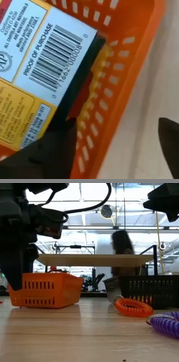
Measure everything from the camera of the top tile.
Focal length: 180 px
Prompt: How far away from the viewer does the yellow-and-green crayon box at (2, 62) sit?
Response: 8.3 centimetres

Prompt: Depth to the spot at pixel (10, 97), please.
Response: 8.6 centimetres

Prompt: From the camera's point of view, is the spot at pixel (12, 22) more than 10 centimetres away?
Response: No

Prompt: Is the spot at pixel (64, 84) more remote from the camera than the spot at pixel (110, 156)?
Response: No

